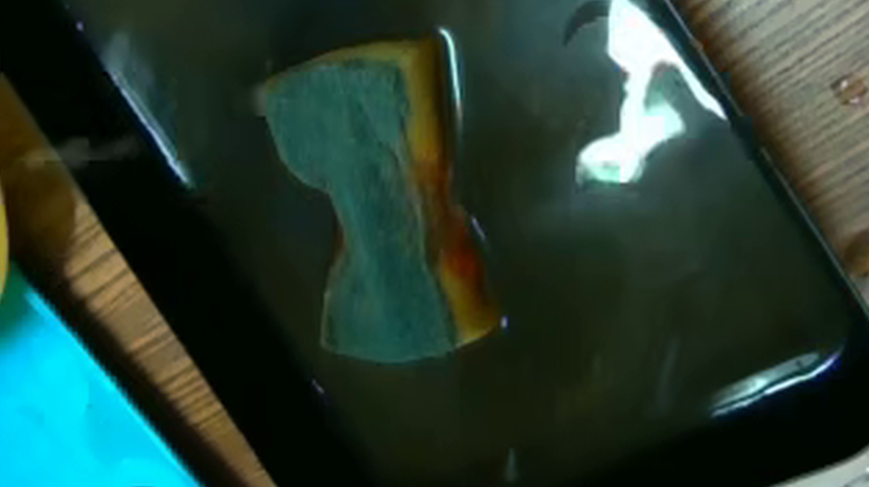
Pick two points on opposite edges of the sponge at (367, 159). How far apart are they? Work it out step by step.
Real span ≈ 9.5 cm
Edge pixels: (344, 51), (410, 360)
Span in pixels = √((410 - 344)² + (360 - 51)²) = 316 px
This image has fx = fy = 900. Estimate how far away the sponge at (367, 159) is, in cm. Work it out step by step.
Distance = focal length × real span / span in pixels = 900 × 9.5 / 316 = 27.1 cm
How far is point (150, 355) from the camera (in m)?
0.35
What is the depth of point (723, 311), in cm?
26.1
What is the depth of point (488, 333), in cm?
28.9
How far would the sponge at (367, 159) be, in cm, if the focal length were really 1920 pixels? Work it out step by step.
Distance = focal length × real span / span in pixels = 1920 × 9.5 / 316 = 57.7 cm
